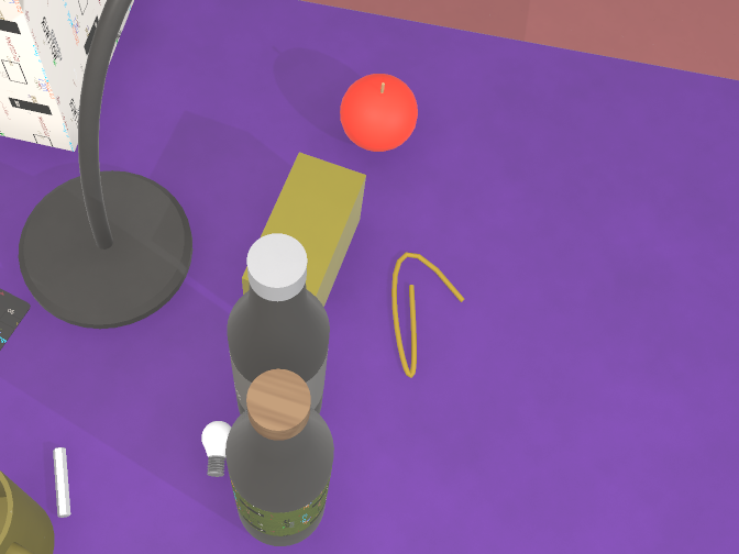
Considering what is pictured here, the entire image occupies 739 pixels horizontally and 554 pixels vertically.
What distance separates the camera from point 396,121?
0.744m

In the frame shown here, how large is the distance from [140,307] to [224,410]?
0.096 meters

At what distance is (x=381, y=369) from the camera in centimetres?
71.0

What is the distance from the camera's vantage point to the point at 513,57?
0.835m

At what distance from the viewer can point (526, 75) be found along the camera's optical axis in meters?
0.828

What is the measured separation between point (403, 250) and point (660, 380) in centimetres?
21.1

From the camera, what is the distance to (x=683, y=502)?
688mm

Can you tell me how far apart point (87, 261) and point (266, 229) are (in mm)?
141

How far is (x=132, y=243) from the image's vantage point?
2.352 feet

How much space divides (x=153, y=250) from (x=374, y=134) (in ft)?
0.616

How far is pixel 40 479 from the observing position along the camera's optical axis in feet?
2.159

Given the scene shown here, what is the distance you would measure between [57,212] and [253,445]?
315 millimetres

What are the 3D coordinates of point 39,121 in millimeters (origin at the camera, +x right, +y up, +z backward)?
(-251, 118, -733)

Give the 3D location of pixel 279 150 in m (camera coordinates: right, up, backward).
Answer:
(-0.072, 0.101, -0.780)

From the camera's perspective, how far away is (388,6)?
1826 mm

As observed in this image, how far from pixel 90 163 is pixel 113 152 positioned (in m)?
0.153

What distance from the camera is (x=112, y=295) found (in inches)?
27.51

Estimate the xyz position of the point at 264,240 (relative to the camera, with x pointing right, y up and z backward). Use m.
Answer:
(-0.053, 0.018, -0.489)
